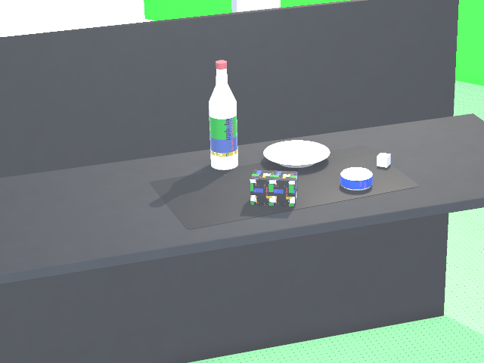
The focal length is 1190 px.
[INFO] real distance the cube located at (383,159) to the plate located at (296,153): 26 cm.
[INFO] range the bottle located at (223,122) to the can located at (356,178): 40 cm.
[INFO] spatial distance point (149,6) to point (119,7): 24 cm.
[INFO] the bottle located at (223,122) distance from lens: 325 cm.
